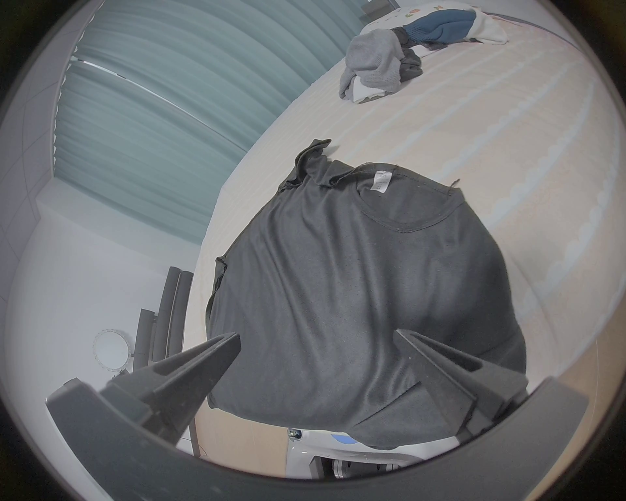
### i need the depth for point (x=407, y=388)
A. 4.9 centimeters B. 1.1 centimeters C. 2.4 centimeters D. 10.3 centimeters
D. 10.3 centimeters

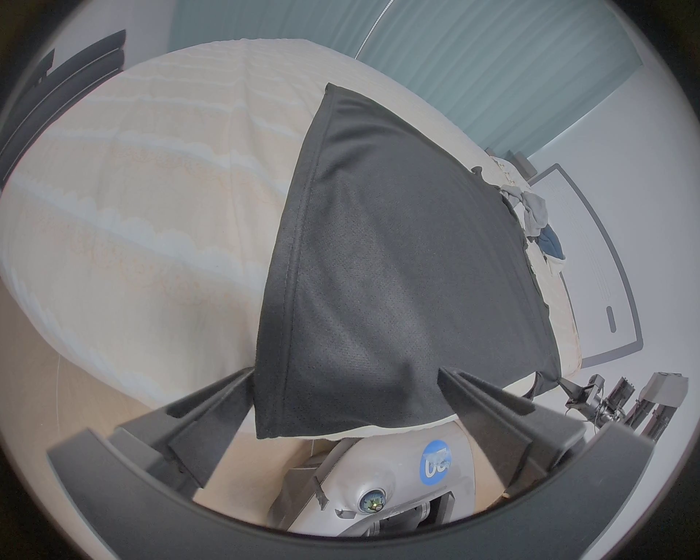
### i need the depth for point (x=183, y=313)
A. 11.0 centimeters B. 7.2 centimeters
B. 7.2 centimeters

